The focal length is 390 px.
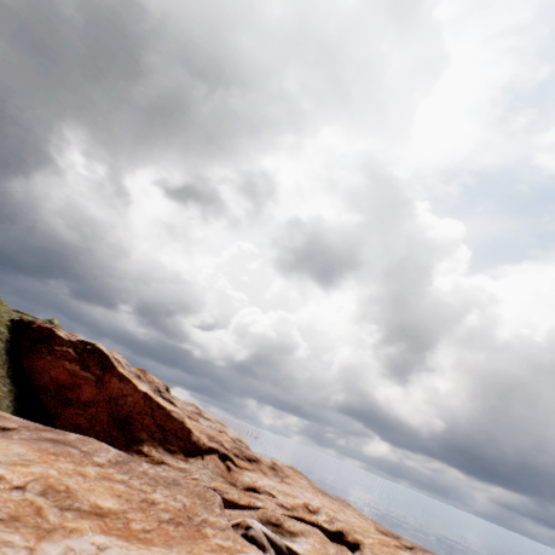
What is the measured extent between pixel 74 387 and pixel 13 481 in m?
21.7

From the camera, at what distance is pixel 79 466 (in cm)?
2155

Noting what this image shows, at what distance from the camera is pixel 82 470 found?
69.5ft

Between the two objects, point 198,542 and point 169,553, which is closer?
point 169,553

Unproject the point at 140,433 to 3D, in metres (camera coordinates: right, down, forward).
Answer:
(-14.04, 16.22, 38.43)

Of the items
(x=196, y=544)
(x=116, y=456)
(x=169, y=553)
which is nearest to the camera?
(x=169, y=553)

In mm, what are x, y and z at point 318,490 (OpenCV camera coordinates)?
(5472, 28771, 49794)

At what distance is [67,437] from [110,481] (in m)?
5.69

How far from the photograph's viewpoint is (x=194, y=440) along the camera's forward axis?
136 ft

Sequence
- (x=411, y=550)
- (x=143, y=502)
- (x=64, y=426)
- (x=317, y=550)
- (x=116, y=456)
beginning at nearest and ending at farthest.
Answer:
1. (x=143, y=502)
2. (x=317, y=550)
3. (x=116, y=456)
4. (x=64, y=426)
5. (x=411, y=550)

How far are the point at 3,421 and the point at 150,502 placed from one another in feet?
38.4

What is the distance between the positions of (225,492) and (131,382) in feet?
48.2

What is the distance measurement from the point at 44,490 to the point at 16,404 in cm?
1886

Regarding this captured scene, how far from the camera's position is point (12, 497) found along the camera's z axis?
16.5 metres

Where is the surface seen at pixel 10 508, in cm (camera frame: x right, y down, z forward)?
(-1142, 994, 1570)

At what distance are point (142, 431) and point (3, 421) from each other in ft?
53.8

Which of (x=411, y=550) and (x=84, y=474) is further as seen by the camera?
(x=411, y=550)

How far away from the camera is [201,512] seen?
829 inches

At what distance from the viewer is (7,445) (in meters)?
21.4

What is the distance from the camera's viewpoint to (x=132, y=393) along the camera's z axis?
3895cm

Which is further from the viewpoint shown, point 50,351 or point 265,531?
point 50,351

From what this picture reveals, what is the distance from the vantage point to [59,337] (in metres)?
41.1

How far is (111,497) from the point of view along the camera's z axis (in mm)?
19577
